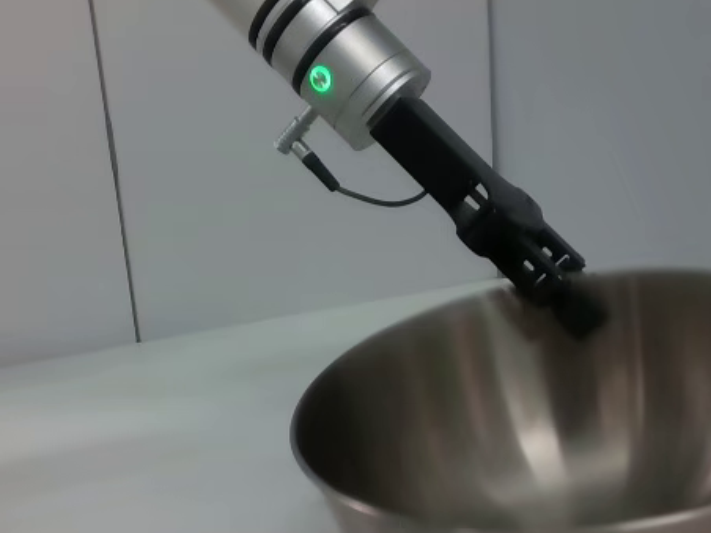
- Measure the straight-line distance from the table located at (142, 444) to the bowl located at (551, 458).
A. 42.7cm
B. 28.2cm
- B
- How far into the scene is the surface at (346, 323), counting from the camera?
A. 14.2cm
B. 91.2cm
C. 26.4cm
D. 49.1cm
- B
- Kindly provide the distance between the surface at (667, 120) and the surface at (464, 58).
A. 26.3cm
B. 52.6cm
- A
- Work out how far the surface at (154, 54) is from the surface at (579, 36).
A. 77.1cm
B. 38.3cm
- B
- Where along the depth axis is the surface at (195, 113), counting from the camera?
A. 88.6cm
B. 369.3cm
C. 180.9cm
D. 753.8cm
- A
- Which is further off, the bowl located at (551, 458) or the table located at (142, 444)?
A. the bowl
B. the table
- B
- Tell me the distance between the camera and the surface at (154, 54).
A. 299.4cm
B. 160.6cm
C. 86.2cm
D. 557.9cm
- C
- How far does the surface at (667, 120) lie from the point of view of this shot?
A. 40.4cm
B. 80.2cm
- B
